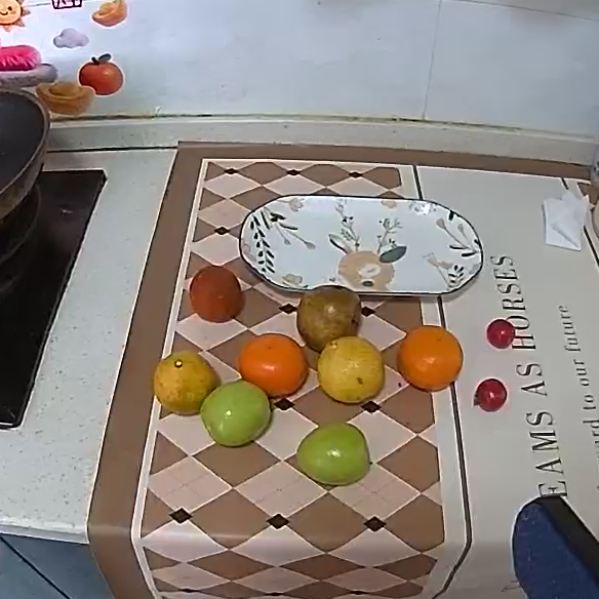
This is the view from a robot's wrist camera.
Suppose the lemon at (348, 366) gets towed away from the green apple at (239, 408). Which side of the lemon at (348, 366) is at the back, left or right?
(A) right (B) left
=> B
In a horizontally flipped copy of this photo, is the green apple at (239, 408) to the right or left of the lemon at (348, 366)?
(A) left (B) right
=> B
